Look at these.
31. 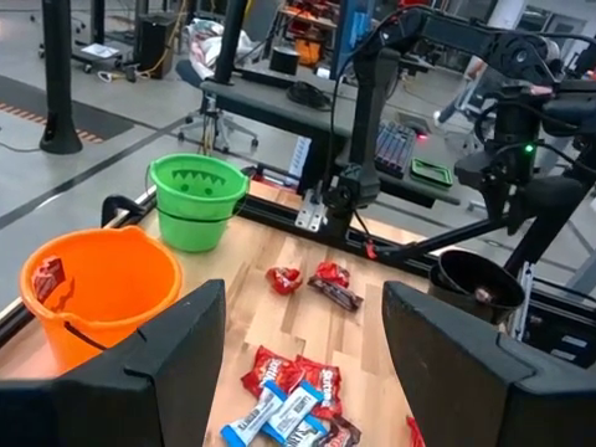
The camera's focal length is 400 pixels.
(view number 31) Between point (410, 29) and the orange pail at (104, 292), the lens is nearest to the orange pail at (104, 292).
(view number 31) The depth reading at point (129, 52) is four hundred thirty-eight centimetres.
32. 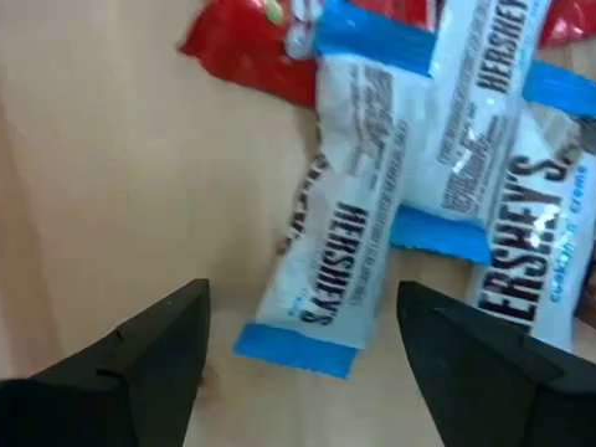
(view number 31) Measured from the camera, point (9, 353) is forty-six centimetres away.
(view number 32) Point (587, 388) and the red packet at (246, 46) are ten centimetres apart.
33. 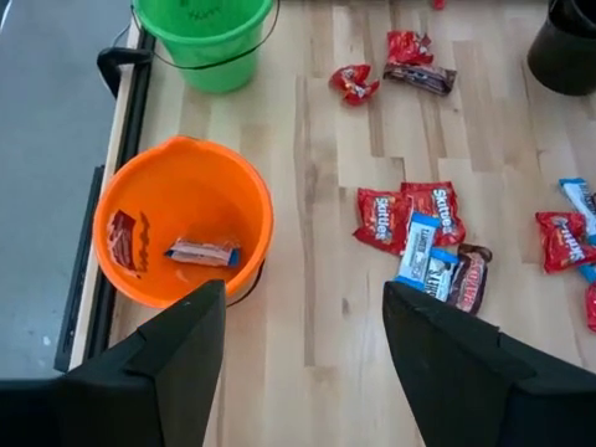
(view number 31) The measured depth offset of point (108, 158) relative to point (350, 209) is one hundred eighty-six centimetres.
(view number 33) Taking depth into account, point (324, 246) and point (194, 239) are sixteen centimetres apart.
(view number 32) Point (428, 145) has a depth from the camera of eleven centimetres.
